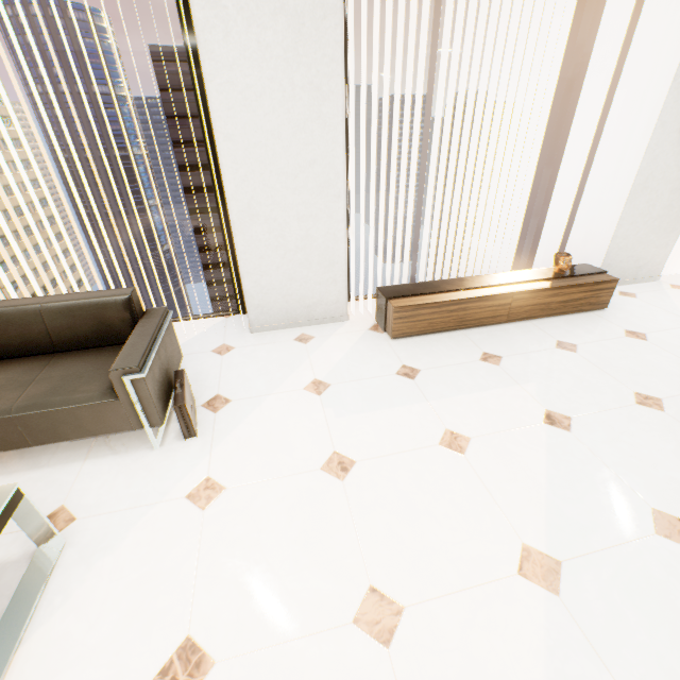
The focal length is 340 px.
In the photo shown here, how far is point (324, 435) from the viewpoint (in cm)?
221

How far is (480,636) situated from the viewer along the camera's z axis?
1.32m

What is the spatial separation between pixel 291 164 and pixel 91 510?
2.65m

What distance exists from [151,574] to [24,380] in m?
1.42

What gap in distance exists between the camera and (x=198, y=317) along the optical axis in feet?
12.1

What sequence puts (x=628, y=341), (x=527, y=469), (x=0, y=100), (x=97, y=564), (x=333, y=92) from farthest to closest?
1. (x=0, y=100)
2. (x=628, y=341)
3. (x=333, y=92)
4. (x=527, y=469)
5. (x=97, y=564)

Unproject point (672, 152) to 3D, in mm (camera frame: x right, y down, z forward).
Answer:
(3334, -1883, 3414)

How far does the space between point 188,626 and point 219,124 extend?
9.69ft

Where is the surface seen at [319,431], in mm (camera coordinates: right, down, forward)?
(-136, 605, 2238)

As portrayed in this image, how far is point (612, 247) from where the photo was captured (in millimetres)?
3846

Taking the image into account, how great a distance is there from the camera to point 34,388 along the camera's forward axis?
199 cm

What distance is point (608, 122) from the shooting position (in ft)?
11.7

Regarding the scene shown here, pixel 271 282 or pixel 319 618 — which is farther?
pixel 271 282

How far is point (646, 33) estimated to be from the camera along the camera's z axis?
125 inches

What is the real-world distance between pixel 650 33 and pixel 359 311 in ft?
12.2

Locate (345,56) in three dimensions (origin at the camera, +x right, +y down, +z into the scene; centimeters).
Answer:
(5, -233, 280)

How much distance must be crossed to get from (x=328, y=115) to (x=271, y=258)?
121 centimetres

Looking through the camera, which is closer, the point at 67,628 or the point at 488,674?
the point at 488,674

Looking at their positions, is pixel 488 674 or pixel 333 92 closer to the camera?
pixel 488 674

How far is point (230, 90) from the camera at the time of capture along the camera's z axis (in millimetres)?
2398

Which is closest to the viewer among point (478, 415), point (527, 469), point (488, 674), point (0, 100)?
point (488, 674)

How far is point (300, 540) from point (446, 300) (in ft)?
7.52

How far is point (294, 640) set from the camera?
4.33 ft
